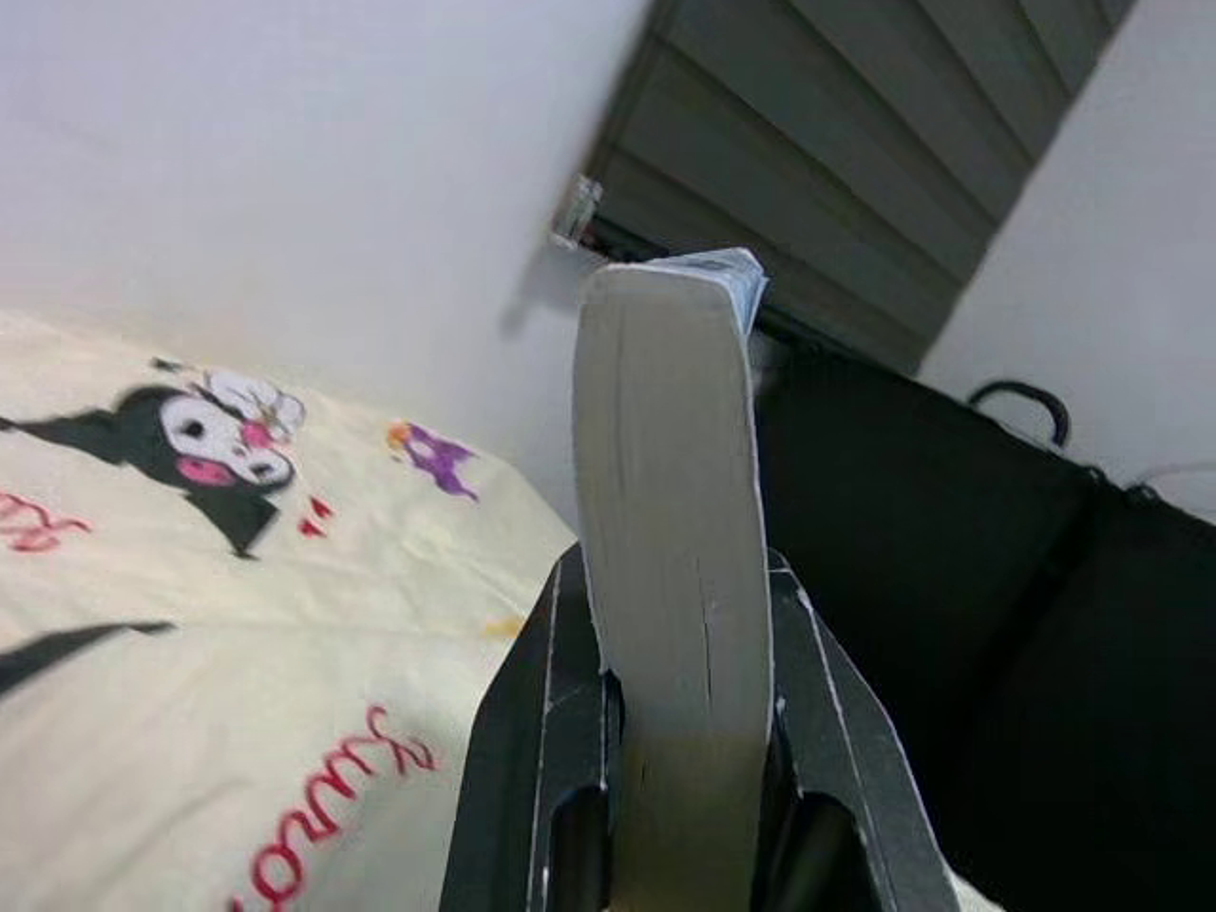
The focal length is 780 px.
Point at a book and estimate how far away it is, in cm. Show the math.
Position in the image: (665, 428)
Endpoints: (590, 582), (766, 579)
Span in the image = √((766 − 590)² + (582 − 579)²) = 176 px
Real span ≈ 1.6 cm
Depth = focal length × real span ÷ span in the image = 780 × 1.6 ÷ 176 = 7.1 cm
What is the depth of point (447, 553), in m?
0.717
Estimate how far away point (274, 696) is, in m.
0.353
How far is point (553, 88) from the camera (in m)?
0.840
